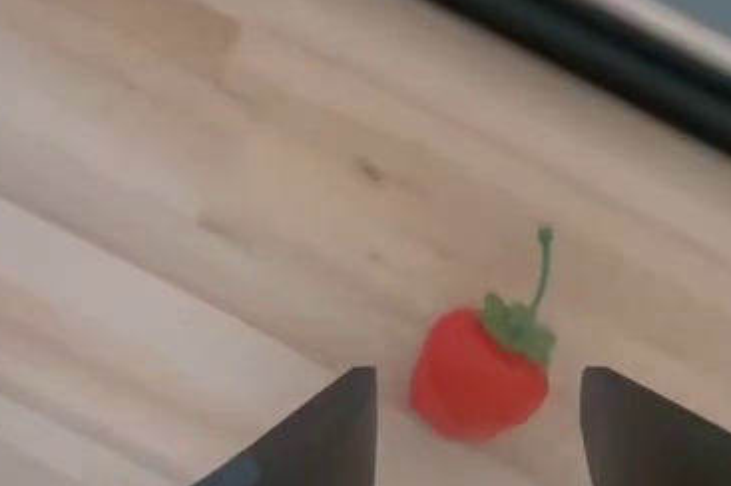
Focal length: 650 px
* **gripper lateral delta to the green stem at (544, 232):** Right by 3.0 cm.
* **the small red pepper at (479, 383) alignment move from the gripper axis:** Right by 0.4 cm / down by 4.0 cm.
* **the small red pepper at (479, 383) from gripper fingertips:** 8.1 cm.
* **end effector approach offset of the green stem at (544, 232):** 11.9 cm.
